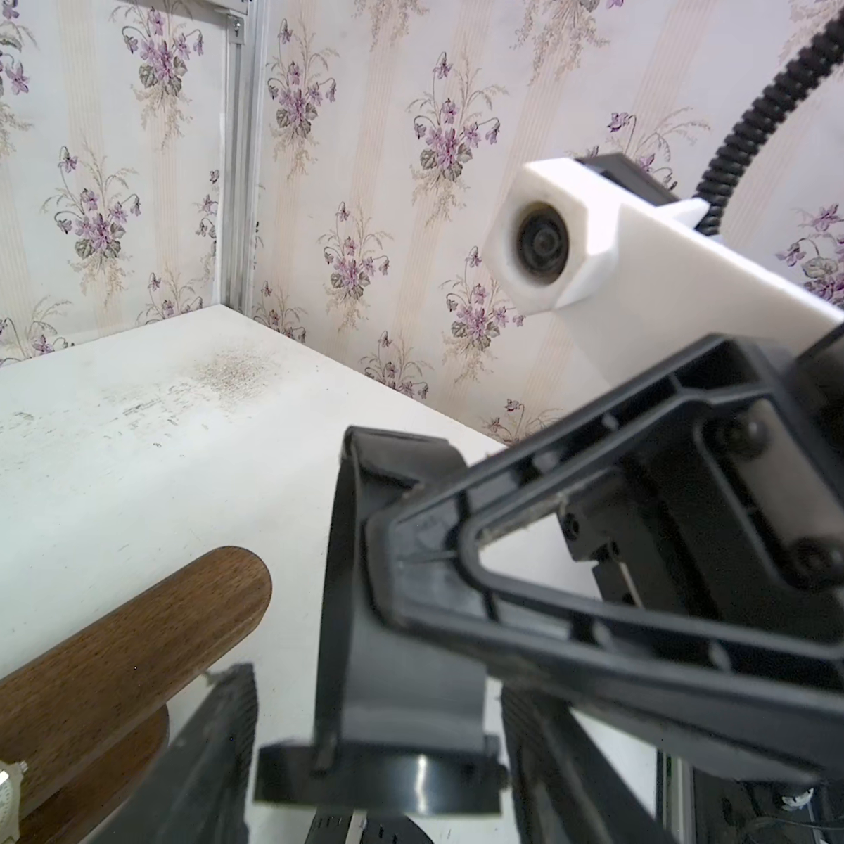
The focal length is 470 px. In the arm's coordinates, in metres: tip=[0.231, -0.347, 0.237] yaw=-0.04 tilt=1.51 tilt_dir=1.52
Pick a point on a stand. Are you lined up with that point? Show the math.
Stand: at (127, 657)
Spot straight below the gripper: (385, 683)
Error right in the image ≈ -0.100 m
Error up in the image ≈ 0.087 m
Image right, in the arm's axes = (cos(yaw), sin(yaw)) = (cos(-0.04), sin(-0.04)) = (0.999, -0.040)
Image up, in the arm's axes = (-sin(yaw), cos(yaw)) = (0.040, 0.999)
Move = error right · image right + error up · image up = -0.100 · (0.999, -0.040) + 0.087 · (0.040, 0.999) = (-0.096, 0.091) m
Goal = tip + move = (0.231, -0.347) + (-0.096, 0.091) = (0.135, -0.256) m
Distance to move = √((-0.096)² + 0.091²) = 0.132 m
Lined up (within 0.02 m)? 0.132 ≥ 0.02, so no
